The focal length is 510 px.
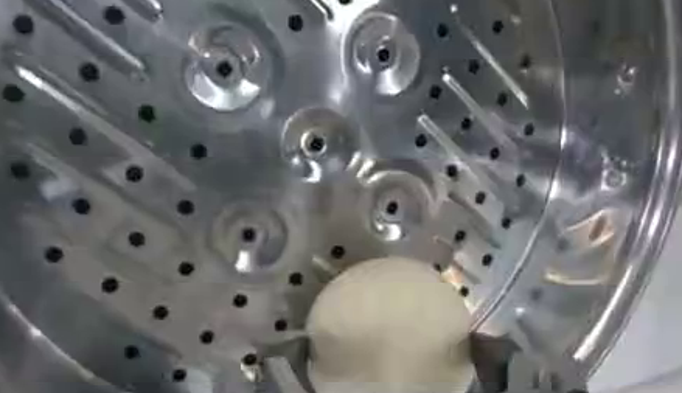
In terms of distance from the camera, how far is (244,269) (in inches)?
9.10

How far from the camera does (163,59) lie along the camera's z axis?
0.206 metres

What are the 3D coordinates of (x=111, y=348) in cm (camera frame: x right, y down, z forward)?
(-9.9, 6.6, 22.0)

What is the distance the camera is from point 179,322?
0.227 metres

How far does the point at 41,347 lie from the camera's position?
0.205 m

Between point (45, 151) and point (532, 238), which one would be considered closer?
point (45, 151)

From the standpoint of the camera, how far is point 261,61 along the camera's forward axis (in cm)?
21.9

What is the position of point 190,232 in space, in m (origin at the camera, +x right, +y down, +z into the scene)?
(-0.065, 0.016, 0.222)

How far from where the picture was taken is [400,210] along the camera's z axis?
0.821 feet

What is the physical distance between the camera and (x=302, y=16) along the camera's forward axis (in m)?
0.221

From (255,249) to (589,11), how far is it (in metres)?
0.195

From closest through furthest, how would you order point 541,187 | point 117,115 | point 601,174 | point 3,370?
point 3,370 < point 117,115 < point 601,174 < point 541,187

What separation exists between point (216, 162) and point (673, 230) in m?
0.540

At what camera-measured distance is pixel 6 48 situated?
18.7 centimetres

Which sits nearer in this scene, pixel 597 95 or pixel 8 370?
pixel 8 370

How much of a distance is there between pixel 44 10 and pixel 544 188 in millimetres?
246

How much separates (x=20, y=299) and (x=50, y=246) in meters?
0.023

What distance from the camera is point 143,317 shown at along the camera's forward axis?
0.728ft

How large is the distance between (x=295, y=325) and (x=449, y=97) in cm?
13.4

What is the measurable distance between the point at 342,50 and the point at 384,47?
2.1cm

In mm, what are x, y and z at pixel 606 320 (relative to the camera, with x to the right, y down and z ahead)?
(123, 57, 223)

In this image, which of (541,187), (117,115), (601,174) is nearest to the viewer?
(117,115)
